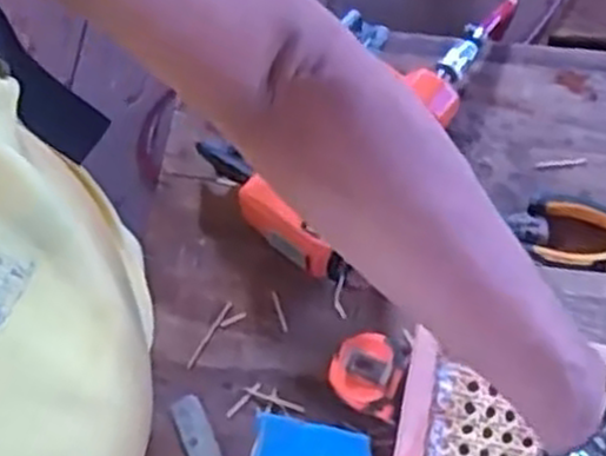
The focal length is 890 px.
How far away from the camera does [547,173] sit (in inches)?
30.15

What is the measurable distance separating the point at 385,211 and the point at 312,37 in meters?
0.087

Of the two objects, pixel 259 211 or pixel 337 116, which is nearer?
pixel 337 116

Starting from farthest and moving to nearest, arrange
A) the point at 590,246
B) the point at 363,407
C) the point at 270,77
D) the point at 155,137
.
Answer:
the point at 155,137
the point at 590,246
the point at 363,407
the point at 270,77

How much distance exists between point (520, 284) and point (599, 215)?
360mm

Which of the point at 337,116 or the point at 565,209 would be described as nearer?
the point at 337,116

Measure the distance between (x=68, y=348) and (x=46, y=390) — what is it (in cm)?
1.9

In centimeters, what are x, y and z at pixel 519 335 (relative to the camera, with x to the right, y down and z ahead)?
(9.7, 4.8, 40.4)

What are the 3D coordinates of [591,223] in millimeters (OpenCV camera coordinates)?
(239, -4, 741)

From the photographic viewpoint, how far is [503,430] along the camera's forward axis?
588 mm

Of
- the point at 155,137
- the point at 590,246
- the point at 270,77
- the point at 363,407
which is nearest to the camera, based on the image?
the point at 270,77

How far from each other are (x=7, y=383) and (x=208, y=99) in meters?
0.156

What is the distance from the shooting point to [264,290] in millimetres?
736

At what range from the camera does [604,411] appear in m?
0.398

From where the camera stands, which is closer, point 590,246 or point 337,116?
point 337,116

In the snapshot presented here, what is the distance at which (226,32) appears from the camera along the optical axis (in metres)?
0.369

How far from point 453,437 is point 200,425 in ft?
0.693

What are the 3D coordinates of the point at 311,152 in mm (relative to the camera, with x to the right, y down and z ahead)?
(4, -35, 410)

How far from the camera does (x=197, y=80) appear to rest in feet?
1.309

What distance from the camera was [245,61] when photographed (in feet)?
1.263

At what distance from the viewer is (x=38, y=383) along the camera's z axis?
1.138 ft

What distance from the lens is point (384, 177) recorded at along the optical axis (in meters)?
0.410

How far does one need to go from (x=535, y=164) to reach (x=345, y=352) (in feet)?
0.783
